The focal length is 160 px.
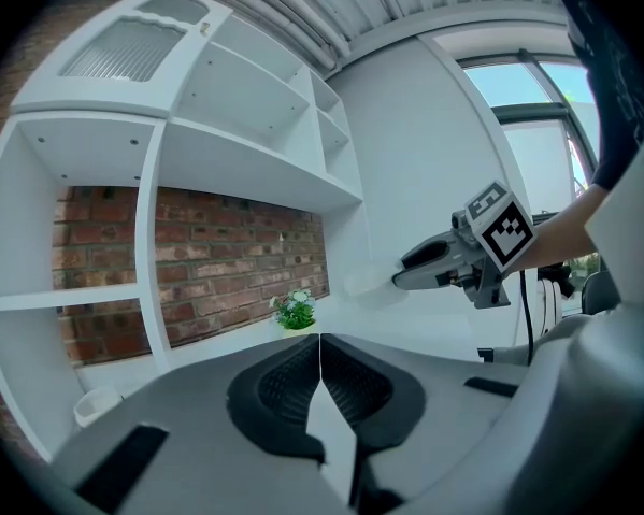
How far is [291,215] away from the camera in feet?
2.544

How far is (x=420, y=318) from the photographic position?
55.2cm

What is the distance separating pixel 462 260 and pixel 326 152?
821mm

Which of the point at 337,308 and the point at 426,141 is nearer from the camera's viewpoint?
the point at 426,141

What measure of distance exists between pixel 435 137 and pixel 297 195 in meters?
0.633

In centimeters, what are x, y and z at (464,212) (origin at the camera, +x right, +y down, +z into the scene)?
(19.3, -6.1, 17.5)

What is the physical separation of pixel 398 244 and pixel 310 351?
0.634 meters

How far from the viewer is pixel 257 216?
0.620 metres

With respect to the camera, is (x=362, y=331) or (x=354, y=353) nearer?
(x=354, y=353)

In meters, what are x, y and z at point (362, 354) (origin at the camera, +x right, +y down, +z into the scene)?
(0.022, 0.051, 0.077)

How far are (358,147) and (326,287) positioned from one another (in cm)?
76.8

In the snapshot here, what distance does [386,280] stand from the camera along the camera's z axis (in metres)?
0.234

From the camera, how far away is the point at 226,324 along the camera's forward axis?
1.562ft

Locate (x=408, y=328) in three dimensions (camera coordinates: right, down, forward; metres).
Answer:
(0.294, 0.242, 0.493)

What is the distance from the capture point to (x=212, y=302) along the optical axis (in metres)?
0.452

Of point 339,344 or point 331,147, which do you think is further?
point 331,147

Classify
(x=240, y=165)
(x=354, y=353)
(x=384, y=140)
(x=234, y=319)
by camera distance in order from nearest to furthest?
(x=354, y=353), (x=240, y=165), (x=234, y=319), (x=384, y=140)

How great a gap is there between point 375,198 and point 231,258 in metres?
0.627

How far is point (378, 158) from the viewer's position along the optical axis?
64.1 cm

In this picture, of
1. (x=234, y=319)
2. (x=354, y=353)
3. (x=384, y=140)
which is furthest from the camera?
(x=384, y=140)

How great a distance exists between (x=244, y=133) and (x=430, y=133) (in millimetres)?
758

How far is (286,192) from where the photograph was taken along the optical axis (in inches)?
20.39

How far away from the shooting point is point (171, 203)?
1.206 ft
